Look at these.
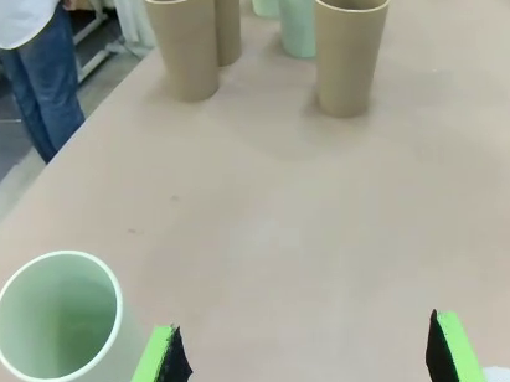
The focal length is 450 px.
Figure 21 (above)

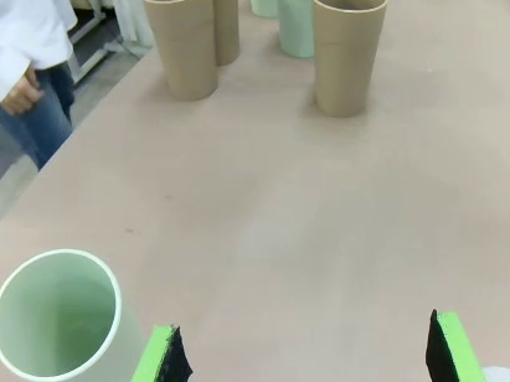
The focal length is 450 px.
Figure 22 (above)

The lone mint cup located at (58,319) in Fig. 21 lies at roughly 29.3 cm from the camera.
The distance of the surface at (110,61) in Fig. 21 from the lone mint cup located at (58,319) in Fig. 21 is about 224.9 cm.
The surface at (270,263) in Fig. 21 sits 43.8 cm from the camera.
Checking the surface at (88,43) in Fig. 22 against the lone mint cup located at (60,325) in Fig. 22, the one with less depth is the lone mint cup located at (60,325) in Fig. 22.
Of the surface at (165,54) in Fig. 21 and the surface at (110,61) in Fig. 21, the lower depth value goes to the surface at (165,54) in Fig. 21.
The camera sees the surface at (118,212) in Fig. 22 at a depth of 49.0 cm.
